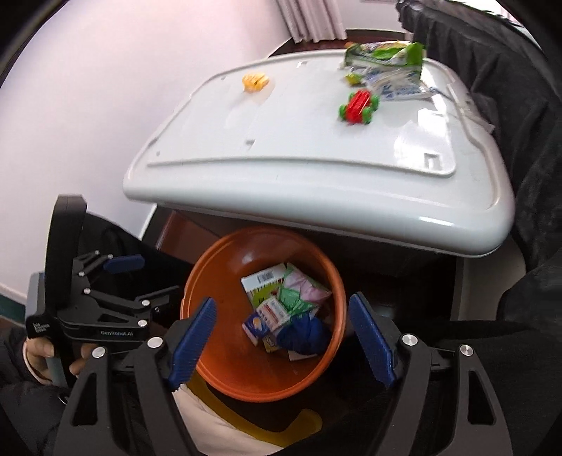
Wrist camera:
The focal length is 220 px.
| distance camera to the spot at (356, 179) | 7.7 inches |
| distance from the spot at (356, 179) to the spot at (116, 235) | 13.4 inches |
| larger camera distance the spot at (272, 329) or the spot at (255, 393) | The spot at (272, 329) |
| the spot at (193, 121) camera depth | 14.6 inches |
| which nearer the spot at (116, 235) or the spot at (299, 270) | The spot at (116, 235) |
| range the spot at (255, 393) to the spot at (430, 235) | 10.7 inches |
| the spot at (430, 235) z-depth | 6.1 inches |
